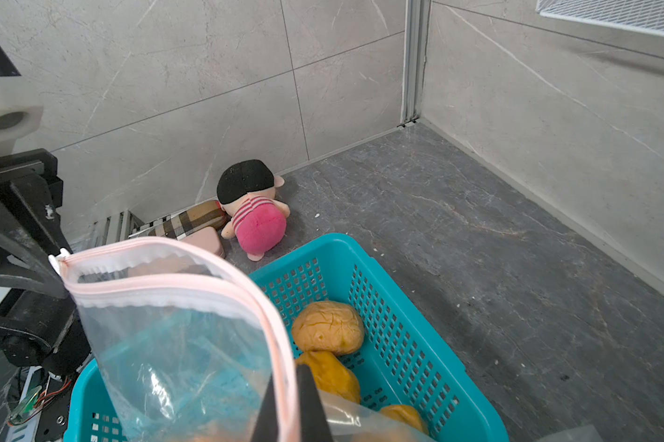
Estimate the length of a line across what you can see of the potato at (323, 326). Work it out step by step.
Actual size ≈ 8.7 cm
Endpoints: (292, 324), (364, 330)
Apparent size = √((364 − 292)² + (330 − 324)²) = 72 px
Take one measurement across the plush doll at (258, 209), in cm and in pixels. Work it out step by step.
Actual size ≈ 11.1 cm
Endpoints: (227, 213), (288, 206)
Apparent size = √((288 − 227)² + (213 − 206)²) = 61 px
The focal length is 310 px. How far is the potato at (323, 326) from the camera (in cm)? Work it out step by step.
Distance = focal length × actual size / apparent size = 310 × 8.7 / 72 = 37.5 cm
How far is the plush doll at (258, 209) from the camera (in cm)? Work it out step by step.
Distance = focal length × actual size / apparent size = 310 × 11.1 / 61 = 56.4 cm
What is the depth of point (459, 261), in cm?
46.6
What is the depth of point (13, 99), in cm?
17.4
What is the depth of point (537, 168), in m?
0.523
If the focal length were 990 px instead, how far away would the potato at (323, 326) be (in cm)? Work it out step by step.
Distance = focal length × actual size / apparent size = 990 × 8.7 / 72 = 119.6 cm
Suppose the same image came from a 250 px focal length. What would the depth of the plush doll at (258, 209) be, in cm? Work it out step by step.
Distance = focal length × actual size / apparent size = 250 × 11.1 / 61 = 45.5 cm
